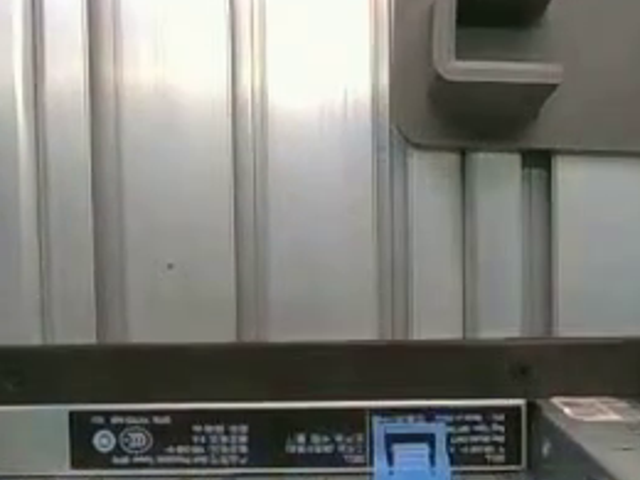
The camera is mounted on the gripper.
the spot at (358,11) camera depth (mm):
272
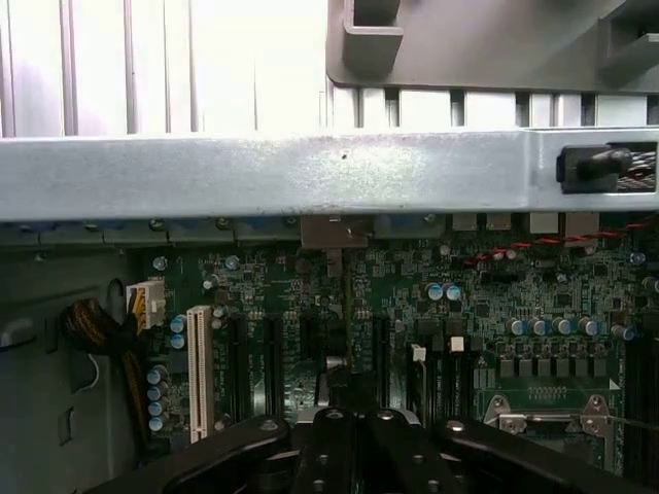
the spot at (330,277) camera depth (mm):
231
